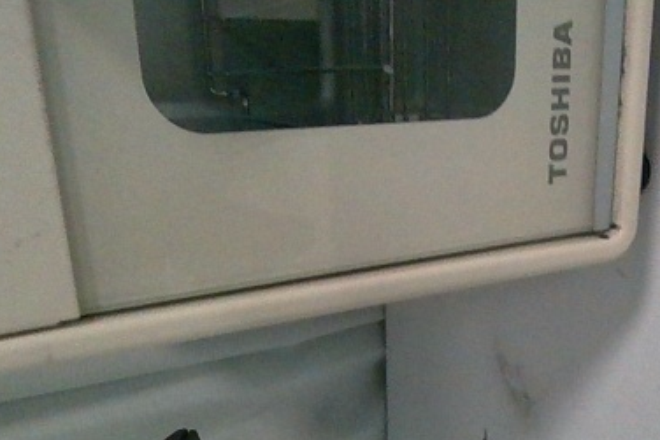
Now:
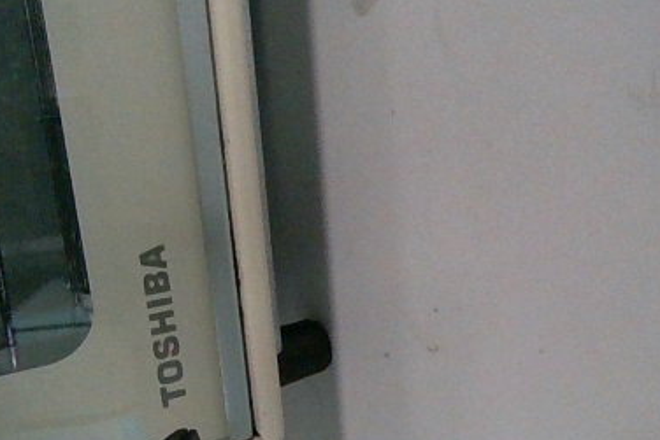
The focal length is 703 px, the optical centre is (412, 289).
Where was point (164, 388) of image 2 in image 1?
[551, 165]
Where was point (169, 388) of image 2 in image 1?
[555, 166]
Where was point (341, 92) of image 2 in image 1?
out of view
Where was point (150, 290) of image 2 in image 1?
[556, 64]
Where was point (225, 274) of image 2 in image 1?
[613, 62]
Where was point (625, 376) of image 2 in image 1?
out of view
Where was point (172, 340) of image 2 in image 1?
[564, 119]
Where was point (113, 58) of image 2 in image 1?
out of view
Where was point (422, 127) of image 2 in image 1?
out of view
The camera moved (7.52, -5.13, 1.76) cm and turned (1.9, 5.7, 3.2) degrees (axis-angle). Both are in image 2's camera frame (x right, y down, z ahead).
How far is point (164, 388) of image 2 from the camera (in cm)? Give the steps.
Same point in image 1: (551, 165)
Lens distortion: small
With the camera's turn undone = (551, 165) rotated by (-1.9, -5.7, -3.2) degrees = (473, 185)
Shift in x = 473 − 164 = 309 px
Pixels from centre = 473 − 412 = 61 px
Depth = (focal length × move right − pixels from centre × move ahead) / shift = (703 × 7.52 − 61 × 1.76) / 309 = (5286.56 − 107.36) / 309 = 5179.2 / 309 = 16.8 cm
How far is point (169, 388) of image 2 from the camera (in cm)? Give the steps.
Same point in image 1: (555, 166)
Lens distortion: small
With the camera's turn undone = (555, 166) rotated by (-1.9, -5.7, -3.2) degrees = (477, 186)
Shift in x = 477 − 169 = 308 px
Pixels from centre = 477 − 412 = 65 px
Depth = (focal length × move right − pixels from centre × move ahead) / shift = (703 × 7.52 − 65 × 1.76) / 308 = (5286.56 − 114.4) / 308 = 5172.16 / 308 = 16.8 cm
